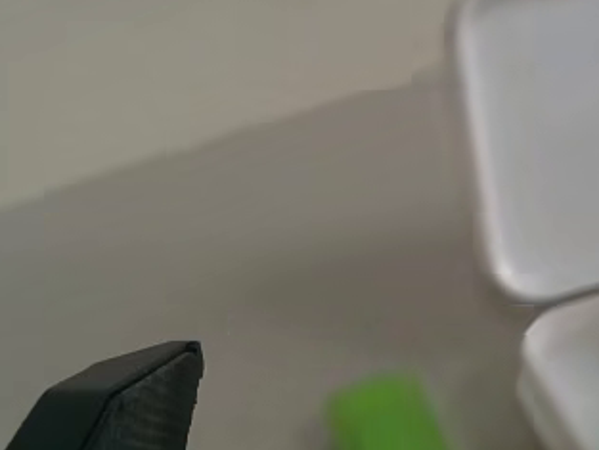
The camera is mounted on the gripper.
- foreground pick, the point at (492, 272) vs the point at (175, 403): The point at (175, 403).
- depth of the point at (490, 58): 7.6 inches.
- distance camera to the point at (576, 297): 7.8 inches.
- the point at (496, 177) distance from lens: 7.8 inches.
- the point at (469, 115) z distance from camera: 7.8 inches.
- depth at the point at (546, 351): 7.6 inches.
